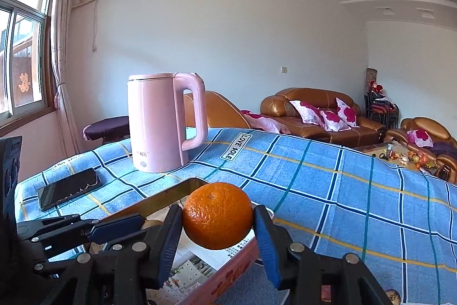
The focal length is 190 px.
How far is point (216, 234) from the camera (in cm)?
10.4
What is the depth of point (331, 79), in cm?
270.6
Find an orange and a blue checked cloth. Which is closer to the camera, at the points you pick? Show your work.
Orange: pixel (218, 210), depth ≈ 10.8 cm
Blue checked cloth: pixel (338, 200), depth ≈ 27.6 cm
Comparison: 10.8 < 27.6
Closer to the camera: orange
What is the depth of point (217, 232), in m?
0.104
